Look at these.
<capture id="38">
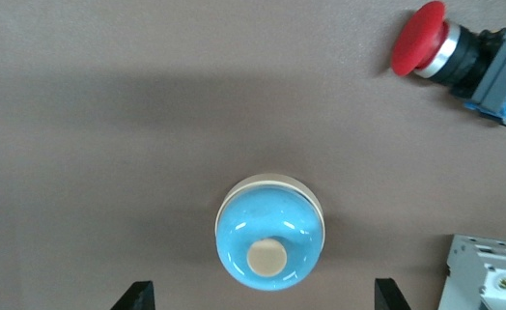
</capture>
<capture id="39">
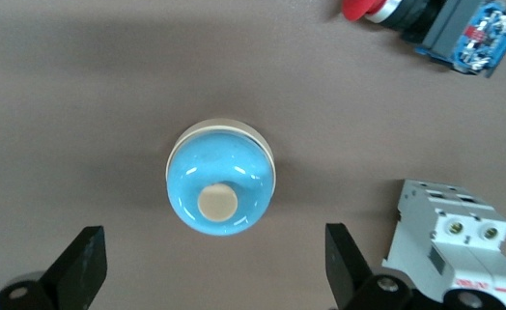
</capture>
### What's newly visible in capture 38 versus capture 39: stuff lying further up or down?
up

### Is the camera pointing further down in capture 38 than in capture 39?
no

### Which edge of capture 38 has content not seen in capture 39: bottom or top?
top

